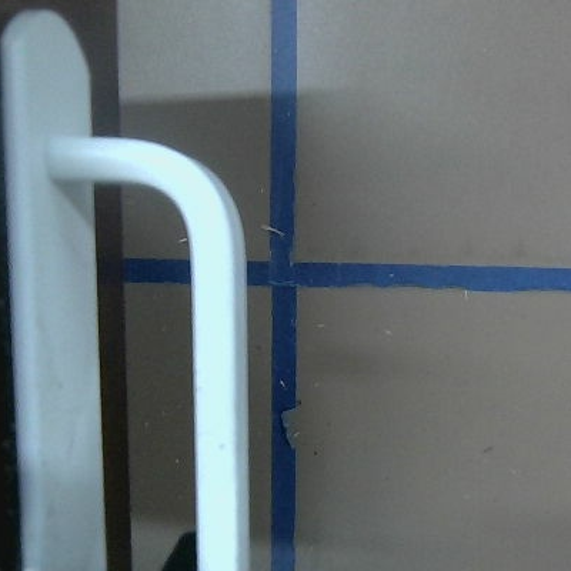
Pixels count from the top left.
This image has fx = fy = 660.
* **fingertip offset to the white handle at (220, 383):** Left 0.042 meters, up 0.044 meters, back 0.025 meters.
